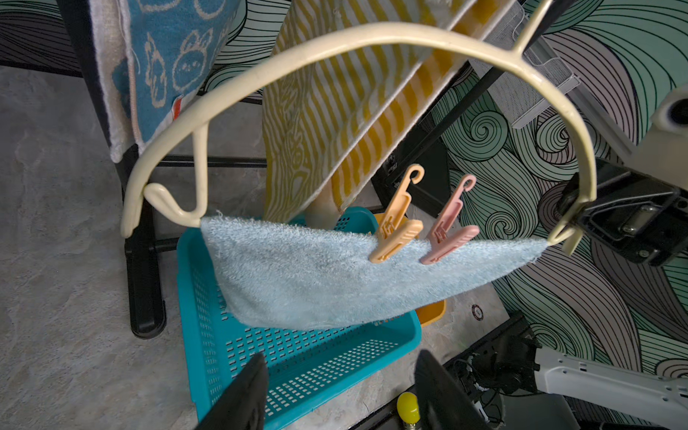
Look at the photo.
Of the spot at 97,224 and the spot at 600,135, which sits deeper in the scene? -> the spot at 600,135
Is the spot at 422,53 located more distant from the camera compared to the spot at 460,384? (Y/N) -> N
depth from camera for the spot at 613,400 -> approx. 393 mm
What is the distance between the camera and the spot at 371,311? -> approx. 300 mm
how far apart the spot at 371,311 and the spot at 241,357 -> approx. 239 mm
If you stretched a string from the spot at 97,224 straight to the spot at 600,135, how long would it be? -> approx. 1037 mm
